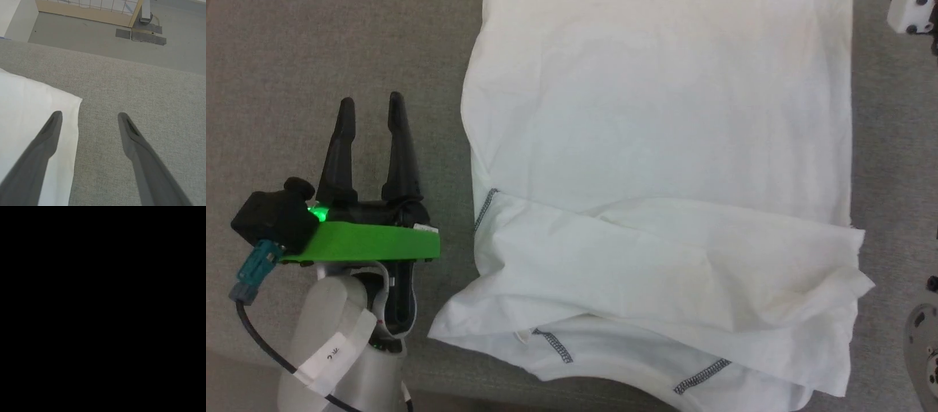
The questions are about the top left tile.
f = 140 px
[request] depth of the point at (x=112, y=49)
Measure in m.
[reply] approx. 0.664 m
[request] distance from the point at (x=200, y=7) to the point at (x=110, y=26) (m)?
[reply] approx. 0.478 m
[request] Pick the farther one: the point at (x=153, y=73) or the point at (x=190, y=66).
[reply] the point at (x=190, y=66)
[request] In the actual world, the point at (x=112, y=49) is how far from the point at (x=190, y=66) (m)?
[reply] approx. 0.369 m
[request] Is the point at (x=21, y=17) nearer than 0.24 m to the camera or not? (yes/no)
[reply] no
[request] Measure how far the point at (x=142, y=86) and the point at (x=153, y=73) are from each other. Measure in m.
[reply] approx. 0.038 m
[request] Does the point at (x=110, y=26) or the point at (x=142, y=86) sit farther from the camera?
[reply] the point at (x=110, y=26)
